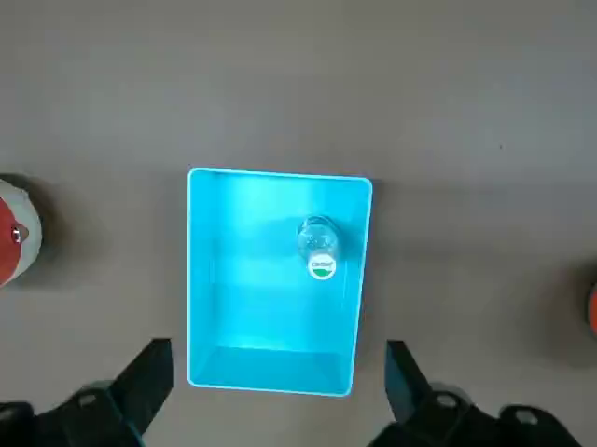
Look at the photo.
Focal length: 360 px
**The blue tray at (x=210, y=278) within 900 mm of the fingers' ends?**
Yes

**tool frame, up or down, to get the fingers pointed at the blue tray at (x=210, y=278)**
Down

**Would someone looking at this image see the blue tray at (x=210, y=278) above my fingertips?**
Yes

